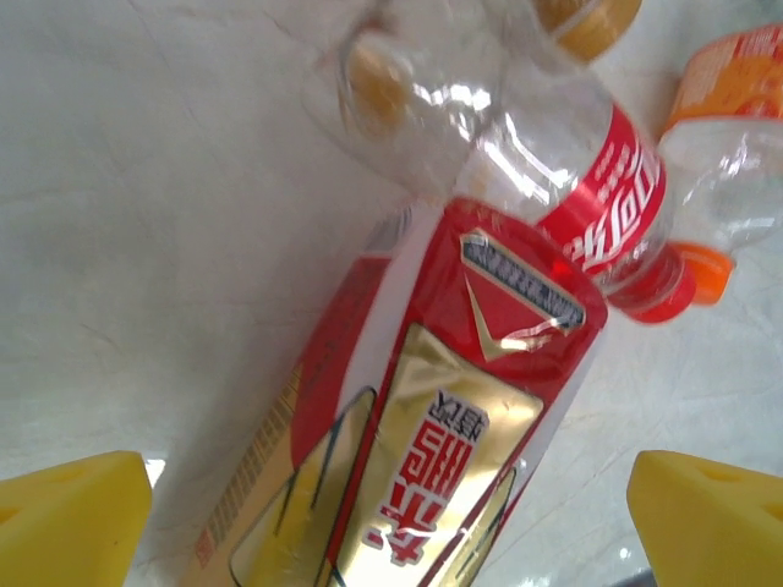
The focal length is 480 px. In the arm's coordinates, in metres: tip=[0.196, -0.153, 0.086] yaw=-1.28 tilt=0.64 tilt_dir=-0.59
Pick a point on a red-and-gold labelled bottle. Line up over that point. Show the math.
Red-and-gold labelled bottle: at (428, 453)
Spot straight below the gripper: (360, 455)
Offset right in the picture ≈ 0.015 m
Offset up in the picture ≈ -0.001 m
Picture right, in the arm's axes = (cos(yaw), sin(yaw)) = (cos(-1.28), sin(-1.28)) = (0.287, -0.958)
Picture up, in the arm's axes = (-sin(yaw), cos(yaw)) = (0.958, 0.287)
Move = offset right · picture right + offset up · picture up = 0.015 · (0.287, -0.958) + (-0.001) · (0.958, 0.287) = (0.003, -0.015) m
New position = tip + move = (0.196, -0.153) + (0.003, -0.015) = (0.199, -0.168) m
Length of the move = √(0.003² + (-0.015)²) = 0.015 m
Lined up before the move (within 0.02 m)? 0.015 < 0.02, so yes
